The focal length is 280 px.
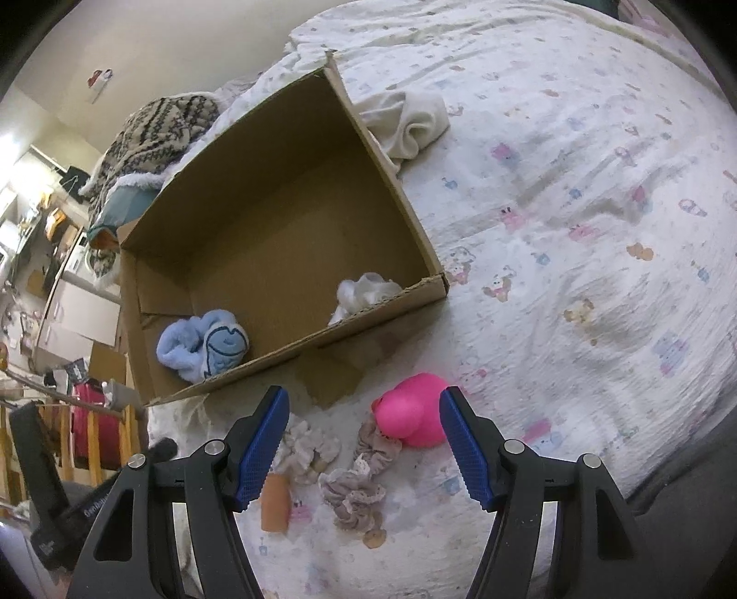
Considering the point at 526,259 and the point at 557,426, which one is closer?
the point at 557,426

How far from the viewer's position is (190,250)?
302 millimetres

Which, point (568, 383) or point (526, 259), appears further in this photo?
point (526, 259)

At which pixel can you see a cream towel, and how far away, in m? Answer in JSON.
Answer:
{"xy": [408, 122], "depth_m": 0.228}

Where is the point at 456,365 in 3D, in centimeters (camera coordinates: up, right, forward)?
(-2.9, 5.7, 17.2)

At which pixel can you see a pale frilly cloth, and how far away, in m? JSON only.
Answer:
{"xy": [307, 449], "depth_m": 0.185}

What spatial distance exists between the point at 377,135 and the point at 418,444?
288 millimetres

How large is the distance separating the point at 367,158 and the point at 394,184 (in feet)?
0.46

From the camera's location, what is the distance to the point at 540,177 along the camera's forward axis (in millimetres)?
194

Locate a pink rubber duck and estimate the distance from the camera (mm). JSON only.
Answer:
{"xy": [412, 410], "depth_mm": 145}

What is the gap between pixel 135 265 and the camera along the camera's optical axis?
0.776ft

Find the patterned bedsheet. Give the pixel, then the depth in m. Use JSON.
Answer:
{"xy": [576, 208], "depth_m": 0.171}

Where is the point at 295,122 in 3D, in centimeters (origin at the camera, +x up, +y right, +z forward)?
(16.4, -5.9, 18.9)

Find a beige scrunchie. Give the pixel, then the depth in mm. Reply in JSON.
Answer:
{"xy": [355, 489], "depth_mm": 144}

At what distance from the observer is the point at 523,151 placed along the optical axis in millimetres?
205

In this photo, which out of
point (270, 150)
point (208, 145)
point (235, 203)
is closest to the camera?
point (208, 145)

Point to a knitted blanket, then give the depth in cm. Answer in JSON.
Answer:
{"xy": [157, 134], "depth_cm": 55.0}

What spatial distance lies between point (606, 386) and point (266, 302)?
290 mm

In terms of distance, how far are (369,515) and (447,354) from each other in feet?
0.40

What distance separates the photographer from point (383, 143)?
0.830 ft

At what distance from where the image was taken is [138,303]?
0.23 meters

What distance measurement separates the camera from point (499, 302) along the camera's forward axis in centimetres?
17.4

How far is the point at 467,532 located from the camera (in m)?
0.12
